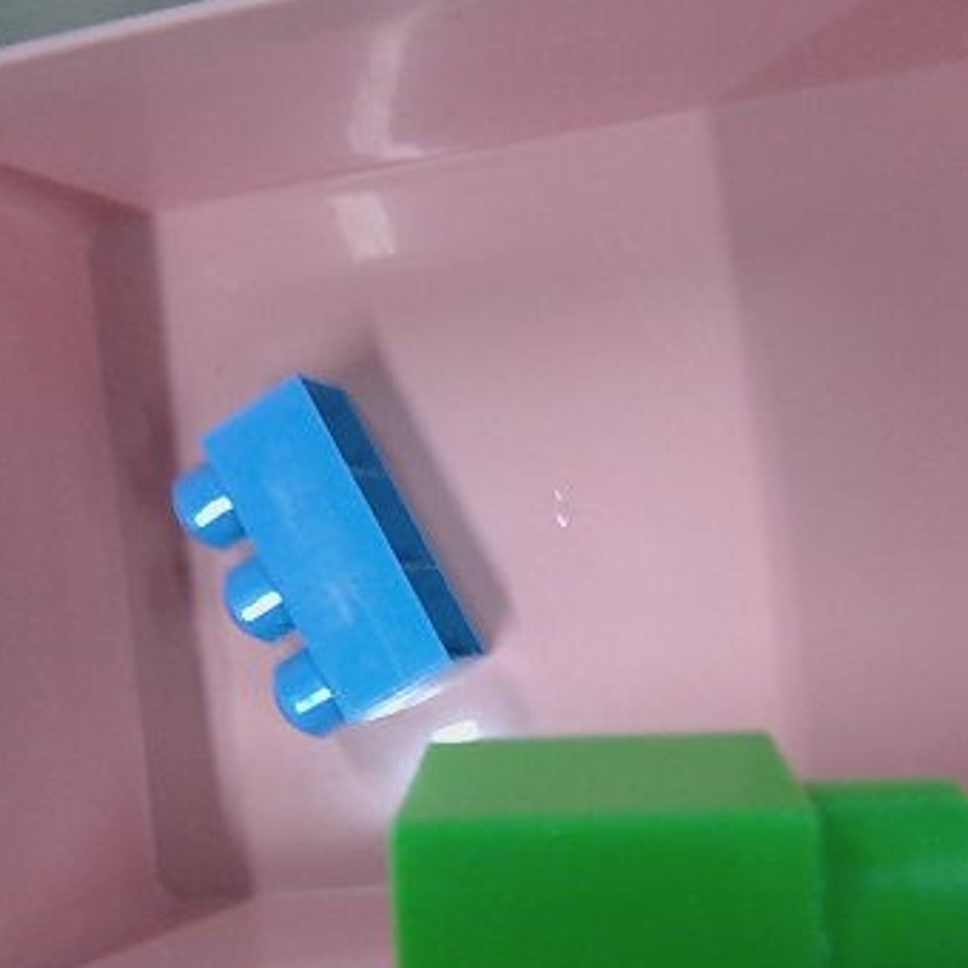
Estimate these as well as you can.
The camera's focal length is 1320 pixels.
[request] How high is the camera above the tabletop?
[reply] roughly 38.8 centimeters
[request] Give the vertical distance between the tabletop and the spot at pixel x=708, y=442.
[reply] roughly 0.0 centimeters
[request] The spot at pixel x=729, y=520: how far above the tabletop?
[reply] roughly 0.0 centimeters
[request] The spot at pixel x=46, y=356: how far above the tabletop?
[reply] roughly 3.0 centimeters
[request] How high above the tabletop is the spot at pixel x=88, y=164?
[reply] roughly 4.2 centimeters
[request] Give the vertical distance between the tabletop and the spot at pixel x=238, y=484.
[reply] roughly 3.5 centimeters
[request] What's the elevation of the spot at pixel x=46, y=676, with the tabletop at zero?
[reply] roughly 4.5 centimeters
